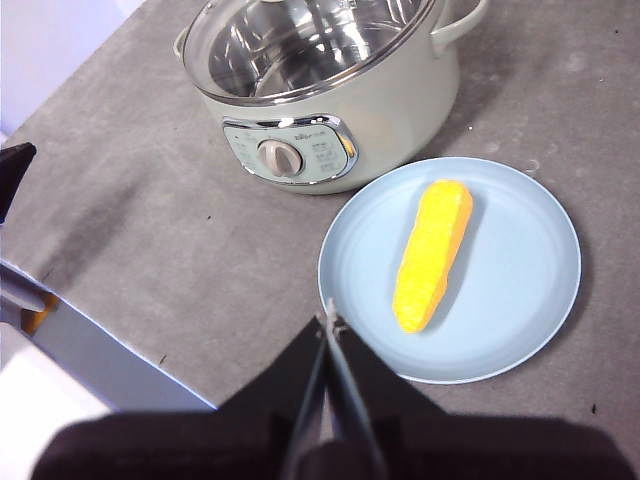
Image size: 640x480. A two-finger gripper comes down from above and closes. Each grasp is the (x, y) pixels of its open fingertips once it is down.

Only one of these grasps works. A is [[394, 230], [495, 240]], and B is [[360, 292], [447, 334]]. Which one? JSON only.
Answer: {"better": "A", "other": "off_balance"}

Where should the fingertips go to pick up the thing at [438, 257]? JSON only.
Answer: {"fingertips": [[399, 256], [467, 273]]}

